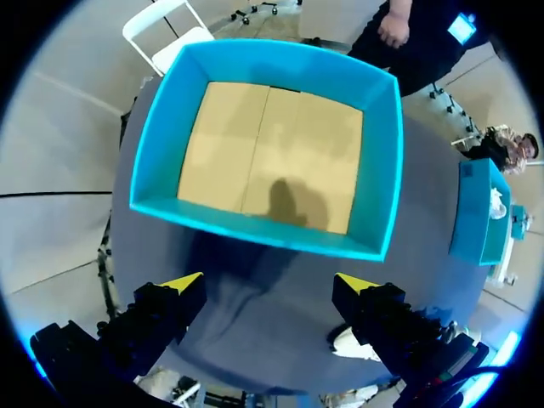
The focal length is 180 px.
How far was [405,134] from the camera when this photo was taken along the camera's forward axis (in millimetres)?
324

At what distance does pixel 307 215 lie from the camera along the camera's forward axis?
33.8 cm

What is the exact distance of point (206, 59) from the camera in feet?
0.782

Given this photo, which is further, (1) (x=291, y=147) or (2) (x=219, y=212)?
(1) (x=291, y=147)

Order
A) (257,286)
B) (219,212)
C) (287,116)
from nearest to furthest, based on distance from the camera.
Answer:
(219,212) < (287,116) < (257,286)

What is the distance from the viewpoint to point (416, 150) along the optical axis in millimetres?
325

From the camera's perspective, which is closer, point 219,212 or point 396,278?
point 219,212

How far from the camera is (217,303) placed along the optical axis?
360 mm

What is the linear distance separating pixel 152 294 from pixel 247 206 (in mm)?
283

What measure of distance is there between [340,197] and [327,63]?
0.252 meters

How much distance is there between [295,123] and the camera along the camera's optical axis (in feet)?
1.075

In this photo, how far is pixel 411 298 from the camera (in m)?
0.348

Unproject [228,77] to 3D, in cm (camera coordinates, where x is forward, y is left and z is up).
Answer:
(30.6, 9.1, 28.1)

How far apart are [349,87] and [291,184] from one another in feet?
0.738

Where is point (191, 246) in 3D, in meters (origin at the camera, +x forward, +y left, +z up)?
(0.352, 0.168, -0.081)

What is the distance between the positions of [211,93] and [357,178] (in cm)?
36.4

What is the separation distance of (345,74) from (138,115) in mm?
496

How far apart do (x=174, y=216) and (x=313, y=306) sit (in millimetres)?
338

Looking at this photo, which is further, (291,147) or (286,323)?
(286,323)

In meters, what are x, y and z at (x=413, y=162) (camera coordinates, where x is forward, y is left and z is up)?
(0.327, -0.351, 0.111)

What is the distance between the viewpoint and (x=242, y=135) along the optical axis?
33.2 centimetres

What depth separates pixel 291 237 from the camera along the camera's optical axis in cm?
23.4

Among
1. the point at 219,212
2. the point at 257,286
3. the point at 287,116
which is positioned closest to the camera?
the point at 219,212
